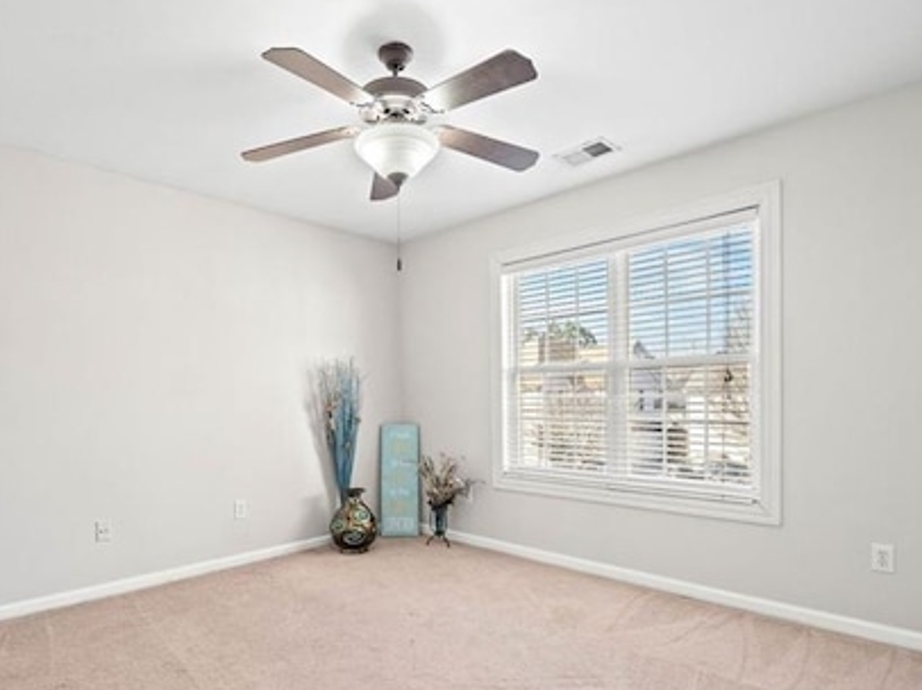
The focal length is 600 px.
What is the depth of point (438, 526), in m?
4.742
